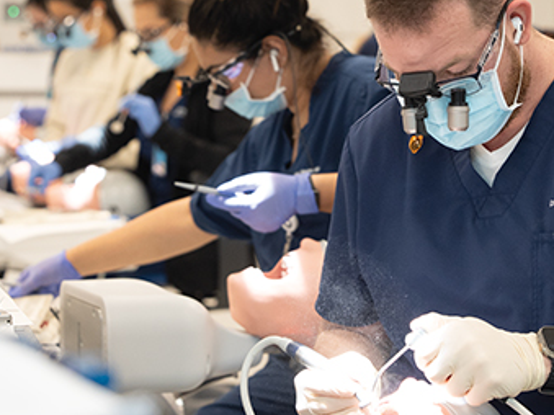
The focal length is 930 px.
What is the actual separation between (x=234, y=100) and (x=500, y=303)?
99 centimetres

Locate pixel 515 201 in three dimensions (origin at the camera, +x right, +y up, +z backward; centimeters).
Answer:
(34, 1, -133)

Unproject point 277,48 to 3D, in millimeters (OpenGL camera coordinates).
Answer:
(0, 348, -2030)

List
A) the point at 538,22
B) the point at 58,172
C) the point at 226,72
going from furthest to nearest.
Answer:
1. the point at 538,22
2. the point at 58,172
3. the point at 226,72

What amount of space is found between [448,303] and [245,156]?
97 centimetres

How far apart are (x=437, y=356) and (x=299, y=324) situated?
60 cm

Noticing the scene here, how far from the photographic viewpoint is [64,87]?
14.7 ft

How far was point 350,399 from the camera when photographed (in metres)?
1.31

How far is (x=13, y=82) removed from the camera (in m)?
6.74

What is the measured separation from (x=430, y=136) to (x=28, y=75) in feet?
18.8

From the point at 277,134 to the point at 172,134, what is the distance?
128 cm

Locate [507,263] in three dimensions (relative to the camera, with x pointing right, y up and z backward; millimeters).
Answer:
(326, -80, -1309)

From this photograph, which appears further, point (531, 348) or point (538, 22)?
point (538, 22)

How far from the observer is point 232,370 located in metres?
1.66

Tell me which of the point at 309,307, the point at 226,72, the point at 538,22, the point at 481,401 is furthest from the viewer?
the point at 538,22

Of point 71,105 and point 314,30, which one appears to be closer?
point 314,30

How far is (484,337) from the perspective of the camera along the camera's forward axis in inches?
43.7

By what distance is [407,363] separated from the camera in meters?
1.45

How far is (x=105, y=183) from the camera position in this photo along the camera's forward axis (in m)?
3.58

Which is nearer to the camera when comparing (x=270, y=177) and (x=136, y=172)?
(x=270, y=177)

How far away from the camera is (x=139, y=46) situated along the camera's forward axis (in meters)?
3.71

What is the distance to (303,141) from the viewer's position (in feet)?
6.81

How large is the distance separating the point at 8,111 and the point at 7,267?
14.0ft
